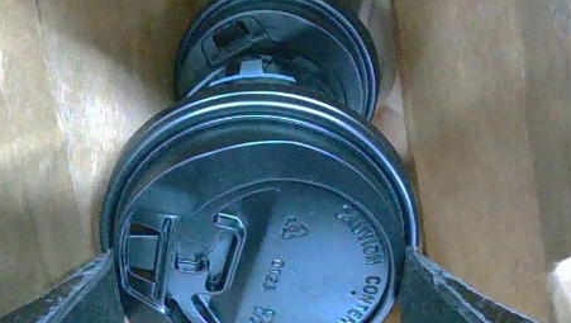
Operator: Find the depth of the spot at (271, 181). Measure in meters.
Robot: 0.132 meters.
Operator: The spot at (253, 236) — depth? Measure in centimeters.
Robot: 13.9 centimeters.
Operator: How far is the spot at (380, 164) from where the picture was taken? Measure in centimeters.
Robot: 13.9 centimeters.
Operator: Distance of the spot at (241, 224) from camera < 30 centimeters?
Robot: Yes.
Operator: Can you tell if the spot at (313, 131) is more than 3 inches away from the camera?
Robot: Yes.
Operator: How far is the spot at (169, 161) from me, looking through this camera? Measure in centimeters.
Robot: 13.0 centimeters.
